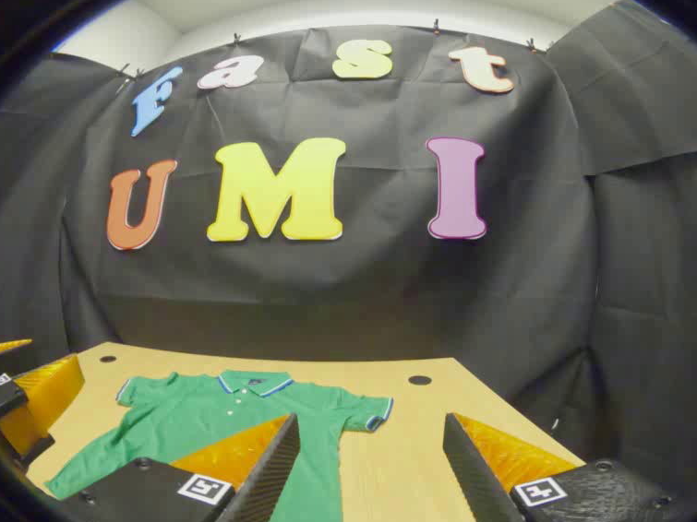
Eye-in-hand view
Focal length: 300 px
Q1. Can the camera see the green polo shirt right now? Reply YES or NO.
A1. YES

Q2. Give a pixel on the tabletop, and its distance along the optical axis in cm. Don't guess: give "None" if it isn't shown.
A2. (402, 495), 25.3 cm

